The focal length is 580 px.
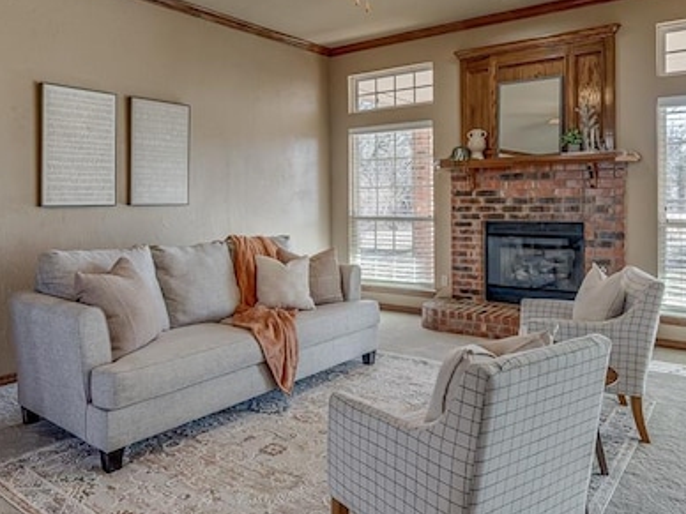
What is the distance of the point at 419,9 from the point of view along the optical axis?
5169 mm

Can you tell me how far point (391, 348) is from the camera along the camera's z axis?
4.75 m

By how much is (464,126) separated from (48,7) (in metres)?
3.68

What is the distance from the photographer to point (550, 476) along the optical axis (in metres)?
1.65

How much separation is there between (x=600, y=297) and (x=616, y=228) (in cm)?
197

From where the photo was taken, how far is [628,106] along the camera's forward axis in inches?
185

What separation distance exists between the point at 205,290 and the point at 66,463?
1210 mm

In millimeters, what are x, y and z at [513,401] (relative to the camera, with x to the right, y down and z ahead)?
(418, 349, 1462)

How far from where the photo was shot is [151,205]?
4.73 m

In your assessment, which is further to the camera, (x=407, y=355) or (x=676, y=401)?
(x=407, y=355)

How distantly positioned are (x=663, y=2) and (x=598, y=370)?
409 cm

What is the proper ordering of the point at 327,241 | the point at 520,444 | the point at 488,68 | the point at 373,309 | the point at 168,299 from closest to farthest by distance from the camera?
1. the point at 520,444
2. the point at 168,299
3. the point at 373,309
4. the point at 488,68
5. the point at 327,241

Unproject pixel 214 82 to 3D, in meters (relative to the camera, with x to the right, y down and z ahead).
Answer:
(-1.17, -1.61, 5.22)

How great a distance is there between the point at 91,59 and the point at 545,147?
384cm

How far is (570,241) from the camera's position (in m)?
5.10

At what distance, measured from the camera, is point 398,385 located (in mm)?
3841

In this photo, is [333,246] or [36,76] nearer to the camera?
[36,76]

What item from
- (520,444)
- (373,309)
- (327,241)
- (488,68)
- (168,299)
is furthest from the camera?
(327,241)

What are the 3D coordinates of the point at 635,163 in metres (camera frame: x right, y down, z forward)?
(2.40, -0.78, 4.71)

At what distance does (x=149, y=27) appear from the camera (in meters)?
4.63

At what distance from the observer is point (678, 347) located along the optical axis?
183 inches

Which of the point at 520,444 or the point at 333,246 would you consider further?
the point at 333,246

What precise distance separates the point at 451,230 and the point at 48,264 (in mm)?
3775
